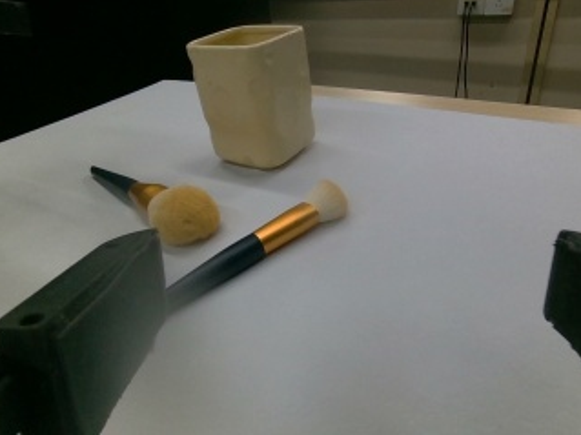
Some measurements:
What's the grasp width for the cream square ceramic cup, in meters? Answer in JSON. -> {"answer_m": 0.096}
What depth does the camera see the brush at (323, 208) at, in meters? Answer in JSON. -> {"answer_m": 0.274}
